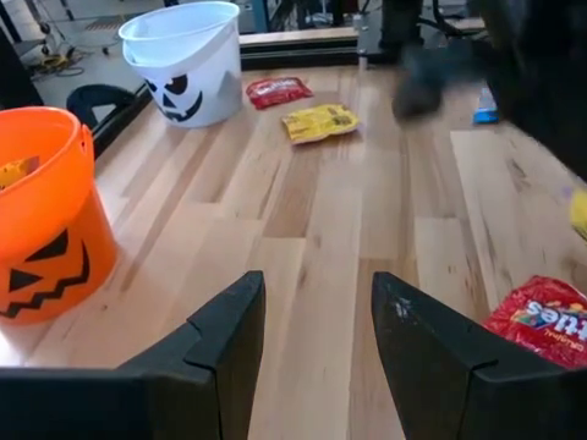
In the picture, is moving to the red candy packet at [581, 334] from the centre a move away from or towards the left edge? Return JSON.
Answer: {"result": "away from"}
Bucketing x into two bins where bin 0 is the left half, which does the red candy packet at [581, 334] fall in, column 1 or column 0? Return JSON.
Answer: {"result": "column 1"}
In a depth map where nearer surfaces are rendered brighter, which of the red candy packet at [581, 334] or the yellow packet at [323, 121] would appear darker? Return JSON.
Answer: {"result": "the yellow packet"}
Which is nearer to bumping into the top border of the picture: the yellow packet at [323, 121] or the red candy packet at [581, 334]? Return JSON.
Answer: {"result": "the yellow packet"}
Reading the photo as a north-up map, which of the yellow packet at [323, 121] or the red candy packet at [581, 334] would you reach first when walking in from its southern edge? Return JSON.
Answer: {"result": "the red candy packet"}
